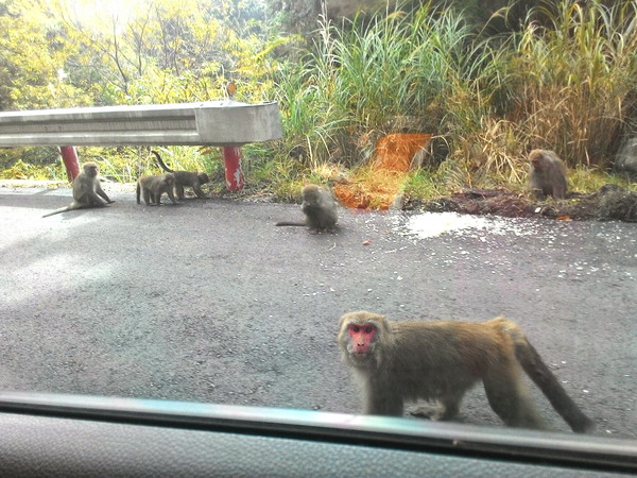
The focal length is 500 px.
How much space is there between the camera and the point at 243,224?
10.1ft

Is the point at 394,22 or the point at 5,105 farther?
the point at 394,22

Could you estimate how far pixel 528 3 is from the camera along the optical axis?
4059 millimetres

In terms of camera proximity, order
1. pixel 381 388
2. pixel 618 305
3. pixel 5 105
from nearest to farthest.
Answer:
1. pixel 381 388
2. pixel 618 305
3. pixel 5 105

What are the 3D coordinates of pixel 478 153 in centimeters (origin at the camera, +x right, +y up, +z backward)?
(92, 49, -286)

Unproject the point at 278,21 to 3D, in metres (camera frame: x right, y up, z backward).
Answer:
(-0.37, 2.01, -4.60)

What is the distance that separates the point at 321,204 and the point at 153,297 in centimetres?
127

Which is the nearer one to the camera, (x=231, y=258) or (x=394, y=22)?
(x=231, y=258)

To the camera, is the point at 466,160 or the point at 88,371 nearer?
the point at 88,371

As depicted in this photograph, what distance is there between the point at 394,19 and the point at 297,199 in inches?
81.3

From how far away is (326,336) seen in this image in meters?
1.62

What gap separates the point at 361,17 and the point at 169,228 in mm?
2930

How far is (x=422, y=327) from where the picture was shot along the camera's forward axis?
146 cm

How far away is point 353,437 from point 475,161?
2306 millimetres

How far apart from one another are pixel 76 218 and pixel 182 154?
1345mm

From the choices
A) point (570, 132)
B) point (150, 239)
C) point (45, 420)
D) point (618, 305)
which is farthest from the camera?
point (150, 239)

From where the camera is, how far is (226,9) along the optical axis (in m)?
3.66

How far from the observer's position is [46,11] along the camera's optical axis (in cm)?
322

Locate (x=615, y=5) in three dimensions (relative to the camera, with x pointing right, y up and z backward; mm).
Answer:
(2024, 1590, -3395)

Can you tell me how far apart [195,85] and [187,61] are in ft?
1.01

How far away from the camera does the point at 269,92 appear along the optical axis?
4.16 m

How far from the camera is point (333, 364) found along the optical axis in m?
1.46

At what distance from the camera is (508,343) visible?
1.38 metres
